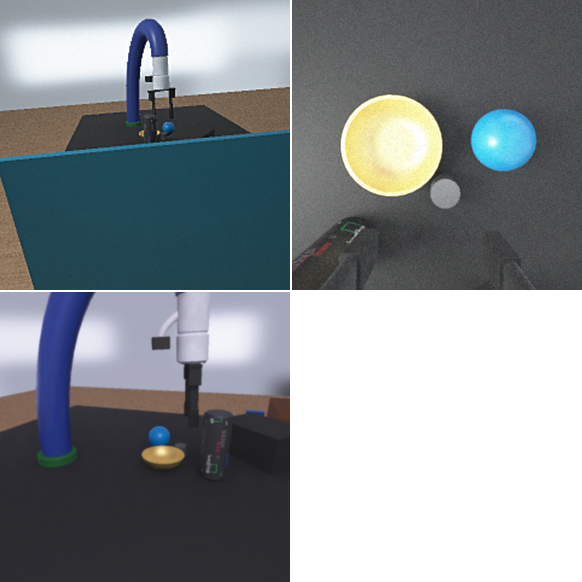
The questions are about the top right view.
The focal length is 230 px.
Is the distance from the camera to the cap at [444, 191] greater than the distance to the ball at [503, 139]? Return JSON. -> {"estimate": true}
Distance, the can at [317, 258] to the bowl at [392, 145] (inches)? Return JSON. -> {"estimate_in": 4.7}
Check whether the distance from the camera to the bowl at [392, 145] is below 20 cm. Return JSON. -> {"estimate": false}
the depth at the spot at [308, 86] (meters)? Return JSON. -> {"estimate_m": 0.238}
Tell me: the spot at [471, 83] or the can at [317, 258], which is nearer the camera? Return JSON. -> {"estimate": "can at [317, 258]"}
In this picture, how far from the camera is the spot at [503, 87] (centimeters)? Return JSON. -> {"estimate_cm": 24.2}
